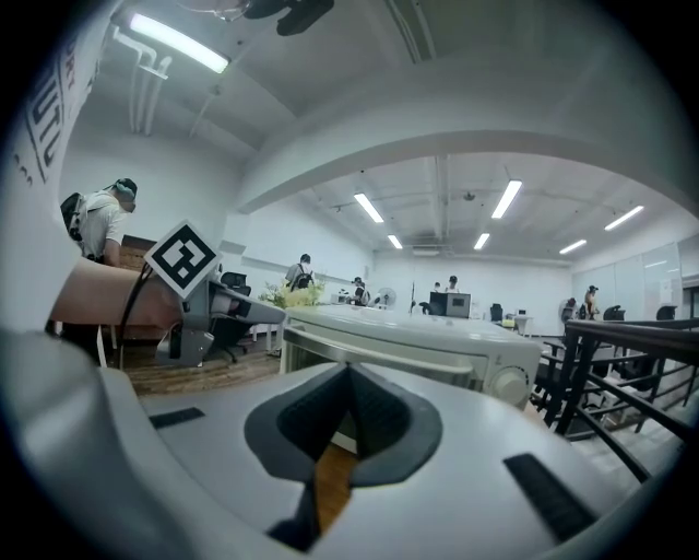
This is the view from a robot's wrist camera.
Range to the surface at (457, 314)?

Around 251.1 cm

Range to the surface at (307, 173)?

Around 133.4 cm

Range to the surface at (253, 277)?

Around 260.4 cm

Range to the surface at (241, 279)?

Around 181.0 cm

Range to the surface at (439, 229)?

Around 458.0 cm

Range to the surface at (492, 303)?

Around 429.8 cm

